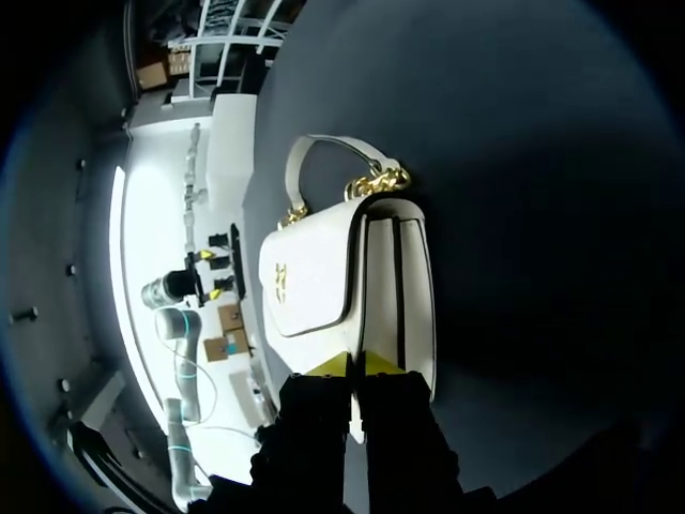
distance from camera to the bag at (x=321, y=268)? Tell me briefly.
12.0 centimeters, roughly.
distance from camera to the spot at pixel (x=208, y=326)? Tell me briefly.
225.4 centimeters, roughly.
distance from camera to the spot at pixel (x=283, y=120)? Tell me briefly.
31.5 centimeters, roughly.
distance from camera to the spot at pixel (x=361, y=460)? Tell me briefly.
21.6 centimeters, roughly.
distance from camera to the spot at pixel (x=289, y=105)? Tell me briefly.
28.5 centimeters, roughly.
